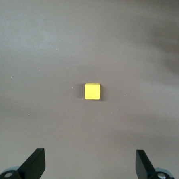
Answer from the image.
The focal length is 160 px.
The true width of the yellow block seen at (92, 91) is 0.05 meters.
From where the picture was taken, the yellow block seen at (92, 91) is about 0.51 meters away.
